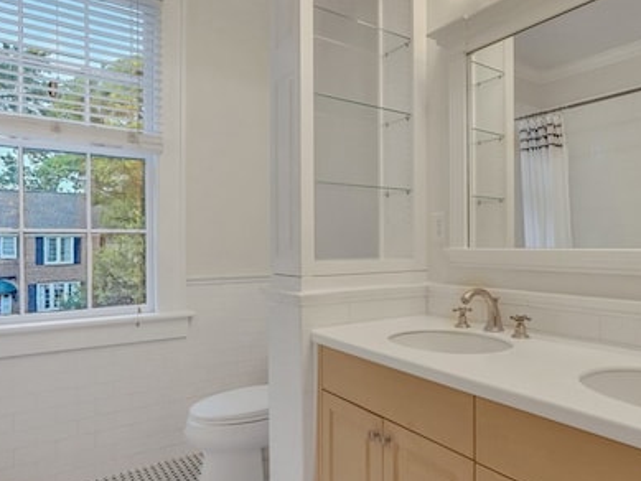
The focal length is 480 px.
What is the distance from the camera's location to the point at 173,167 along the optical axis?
2639mm

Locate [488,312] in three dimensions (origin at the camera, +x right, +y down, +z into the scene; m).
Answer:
(0.58, 0.25, 1.57)

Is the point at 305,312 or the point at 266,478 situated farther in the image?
the point at 266,478

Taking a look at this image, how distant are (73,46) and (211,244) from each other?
1119 millimetres

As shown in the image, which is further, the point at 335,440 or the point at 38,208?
the point at 38,208

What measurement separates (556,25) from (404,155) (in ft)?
2.45

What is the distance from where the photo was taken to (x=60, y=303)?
2.48m

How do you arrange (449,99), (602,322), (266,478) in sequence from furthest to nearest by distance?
(266,478)
(449,99)
(602,322)

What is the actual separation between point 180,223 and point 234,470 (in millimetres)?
1248

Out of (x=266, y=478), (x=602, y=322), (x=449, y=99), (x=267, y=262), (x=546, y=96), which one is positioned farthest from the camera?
(x=267, y=262)

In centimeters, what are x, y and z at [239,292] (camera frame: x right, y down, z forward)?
(-44, 30, 283)

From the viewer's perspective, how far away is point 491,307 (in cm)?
155

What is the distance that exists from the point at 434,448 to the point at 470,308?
672mm

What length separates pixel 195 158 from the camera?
2710 mm

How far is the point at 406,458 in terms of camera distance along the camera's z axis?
124 centimetres

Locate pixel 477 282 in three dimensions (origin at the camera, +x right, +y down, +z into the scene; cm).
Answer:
(59, 16, 173)

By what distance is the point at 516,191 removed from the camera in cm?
162

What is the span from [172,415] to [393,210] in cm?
161

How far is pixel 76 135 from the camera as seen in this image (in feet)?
7.99

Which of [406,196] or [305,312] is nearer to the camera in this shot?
[305,312]

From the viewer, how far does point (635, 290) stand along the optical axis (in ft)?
3.99

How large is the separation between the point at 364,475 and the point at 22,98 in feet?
7.07

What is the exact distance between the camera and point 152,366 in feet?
8.46
